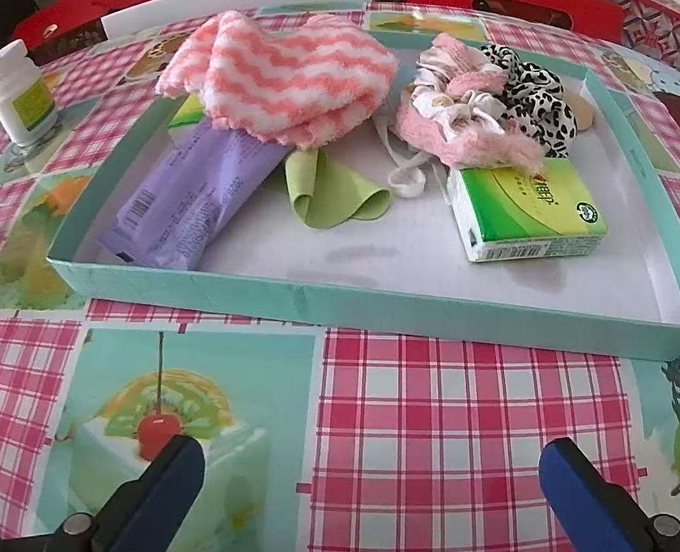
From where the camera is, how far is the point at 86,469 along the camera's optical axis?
12.2 cm

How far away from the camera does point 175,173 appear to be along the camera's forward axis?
0.175 metres

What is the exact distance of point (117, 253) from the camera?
0.168 metres

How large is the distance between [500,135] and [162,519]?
0.561 ft

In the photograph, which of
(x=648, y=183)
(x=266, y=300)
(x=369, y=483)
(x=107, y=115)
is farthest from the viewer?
(x=107, y=115)

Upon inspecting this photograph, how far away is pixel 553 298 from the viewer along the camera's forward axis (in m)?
0.150

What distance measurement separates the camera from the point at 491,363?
0.452ft

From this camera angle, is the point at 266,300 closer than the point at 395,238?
Yes

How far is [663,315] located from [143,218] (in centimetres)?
24.3

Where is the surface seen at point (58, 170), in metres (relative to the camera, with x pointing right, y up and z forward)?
(-0.213, 0.085, 0.243)

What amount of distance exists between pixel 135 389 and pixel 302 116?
13.5 cm

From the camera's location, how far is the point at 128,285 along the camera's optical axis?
148mm

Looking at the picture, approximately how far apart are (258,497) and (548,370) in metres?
0.114

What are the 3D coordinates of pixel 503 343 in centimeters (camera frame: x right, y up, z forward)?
(6.1, -2.4, 14.0)

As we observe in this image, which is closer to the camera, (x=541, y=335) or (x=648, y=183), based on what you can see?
(x=541, y=335)

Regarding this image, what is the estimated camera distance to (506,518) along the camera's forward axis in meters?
0.104

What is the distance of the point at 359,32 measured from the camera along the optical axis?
0.185m

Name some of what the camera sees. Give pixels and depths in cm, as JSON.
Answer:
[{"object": "shallow teal tray", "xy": [361, 310], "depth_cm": 13.7}, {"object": "pink-and-white wavy towel", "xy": [282, 80], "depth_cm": 17.2}, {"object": "green tissue pack", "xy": [525, 212], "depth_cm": 14.8}, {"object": "purple packet", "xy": [190, 200], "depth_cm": 17.5}, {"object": "green cloth", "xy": [334, 192], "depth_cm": 18.0}]
